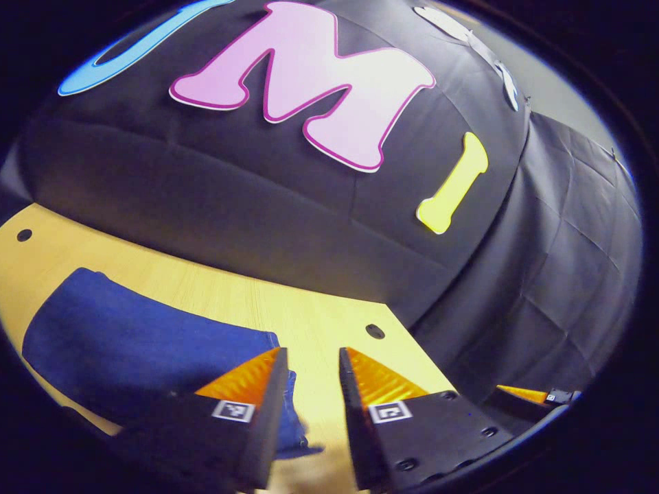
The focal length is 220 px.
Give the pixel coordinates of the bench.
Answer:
[315,322]

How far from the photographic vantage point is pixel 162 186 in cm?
26.4

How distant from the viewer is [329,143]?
303 millimetres

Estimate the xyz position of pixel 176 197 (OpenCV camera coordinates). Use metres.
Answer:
(-0.246, -0.093, 0.286)

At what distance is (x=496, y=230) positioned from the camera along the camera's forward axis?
0.585m

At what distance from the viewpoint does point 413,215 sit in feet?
1.527

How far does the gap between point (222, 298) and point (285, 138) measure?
12.76 inches

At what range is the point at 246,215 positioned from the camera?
351mm

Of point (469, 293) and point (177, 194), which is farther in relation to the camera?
point (469, 293)

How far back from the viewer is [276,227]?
38.7 centimetres

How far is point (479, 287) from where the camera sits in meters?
0.610

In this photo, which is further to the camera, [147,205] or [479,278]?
[479,278]

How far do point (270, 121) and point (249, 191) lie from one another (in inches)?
5.29

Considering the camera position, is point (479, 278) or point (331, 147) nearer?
point (331, 147)

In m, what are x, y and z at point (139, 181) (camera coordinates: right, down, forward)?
(-0.305, -0.125, 0.239)

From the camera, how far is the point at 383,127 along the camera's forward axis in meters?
0.321

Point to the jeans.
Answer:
[150, 350]

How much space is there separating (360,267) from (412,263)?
0.159m

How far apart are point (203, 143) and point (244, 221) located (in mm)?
169
